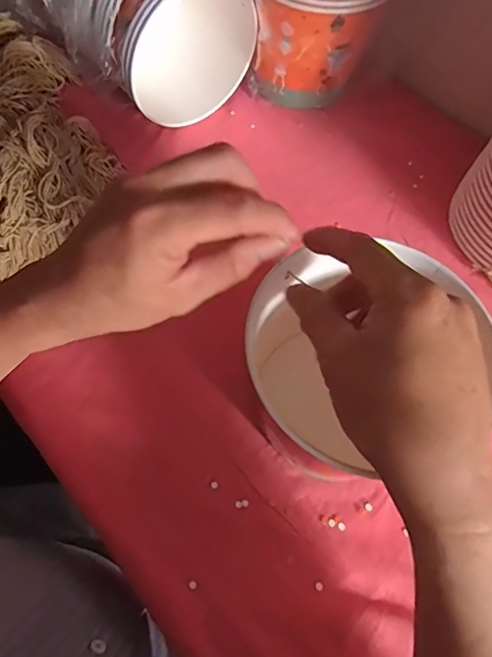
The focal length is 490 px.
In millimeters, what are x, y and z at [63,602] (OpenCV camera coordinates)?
(-133, 198, 361)

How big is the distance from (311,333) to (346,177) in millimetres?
343

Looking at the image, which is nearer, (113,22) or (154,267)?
(154,267)

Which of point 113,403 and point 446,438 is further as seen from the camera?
point 113,403

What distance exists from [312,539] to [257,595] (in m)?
0.058

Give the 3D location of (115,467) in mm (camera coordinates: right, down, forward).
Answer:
(-111, 117, 414)

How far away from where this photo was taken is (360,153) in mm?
574

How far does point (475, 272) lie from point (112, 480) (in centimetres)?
40.2

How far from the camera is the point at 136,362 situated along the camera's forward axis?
17.34 inches

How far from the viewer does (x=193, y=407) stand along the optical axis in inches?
16.90

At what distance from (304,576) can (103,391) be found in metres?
0.219

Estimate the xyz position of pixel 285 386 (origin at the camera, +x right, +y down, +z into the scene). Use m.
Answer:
(0.035, 0.051, 0.444)

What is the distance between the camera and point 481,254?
1.654 feet

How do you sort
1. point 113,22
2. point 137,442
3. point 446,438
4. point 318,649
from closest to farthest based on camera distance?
point 446,438 < point 318,649 < point 137,442 < point 113,22

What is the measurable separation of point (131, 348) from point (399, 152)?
1.277 ft

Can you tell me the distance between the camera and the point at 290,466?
41.5 centimetres

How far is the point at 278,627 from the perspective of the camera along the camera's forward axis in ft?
1.219

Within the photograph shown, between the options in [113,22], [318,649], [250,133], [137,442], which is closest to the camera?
[318,649]

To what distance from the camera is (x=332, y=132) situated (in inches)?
23.03

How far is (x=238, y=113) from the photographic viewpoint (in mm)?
587

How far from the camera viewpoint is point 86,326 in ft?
0.876

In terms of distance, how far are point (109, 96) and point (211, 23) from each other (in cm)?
13.5

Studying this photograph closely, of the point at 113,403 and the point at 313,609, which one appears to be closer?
the point at 313,609
